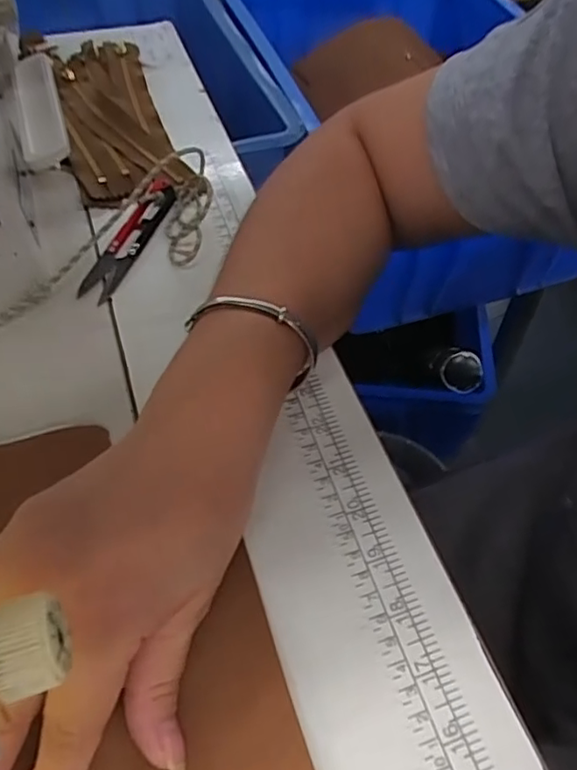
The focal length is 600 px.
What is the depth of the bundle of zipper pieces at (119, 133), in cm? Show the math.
Endpoints: (83, 43), (134, 190)
True size: about 12.0 cm
Size in pixels = sqrt((134 - 83)^2 + (190 - 43)^2) = 156 px
Distance = focal length * true size / size in pixels = 600 * 12.0 / 156 = 46.2 cm
